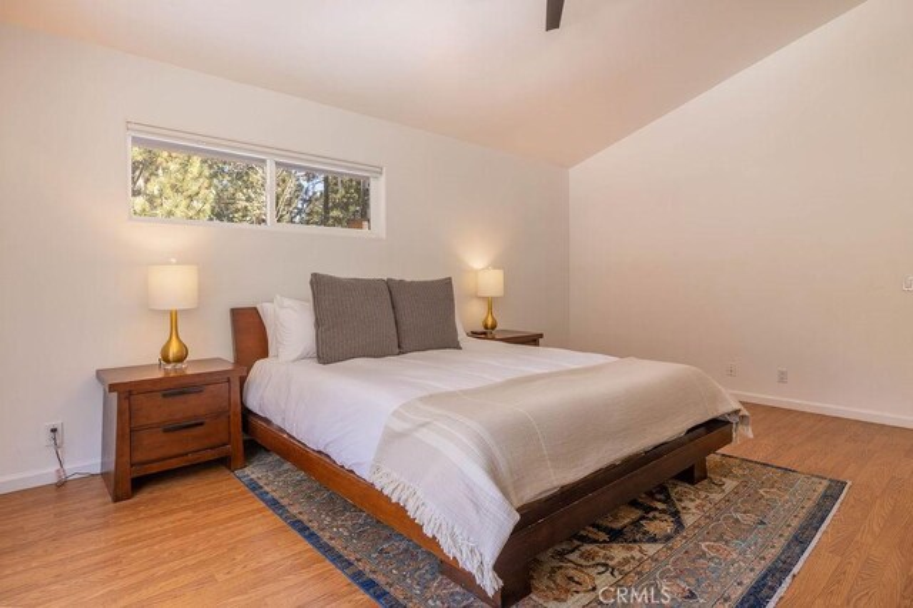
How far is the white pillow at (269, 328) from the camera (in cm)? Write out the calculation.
Endpoints: (263, 302), (276, 356)
Real size ≈ 35.1 cm
Size in pixels = √((276 − 263)² + (356 − 302)²) = 56 px
Focal length ≈ 490 px
Distance = focal length × real size / size in pixels = 490 × 35.1 / 56 = 307.1 cm
